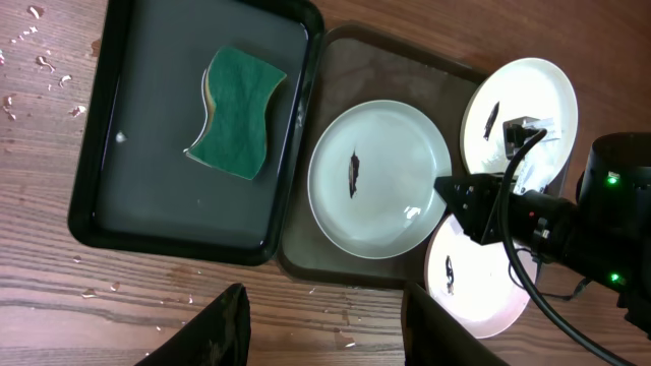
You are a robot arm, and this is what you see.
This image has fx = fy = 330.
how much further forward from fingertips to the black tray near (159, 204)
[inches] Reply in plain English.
The approach depth from the fingertips to the black tray near (159, 204) is about 8.6 in.

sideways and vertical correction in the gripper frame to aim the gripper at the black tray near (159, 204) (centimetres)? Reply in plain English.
To center the black tray near (159, 204) on the tool axis, the gripper moves 16.9 cm left and 9.4 cm down.

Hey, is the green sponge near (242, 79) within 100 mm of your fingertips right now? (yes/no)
No.

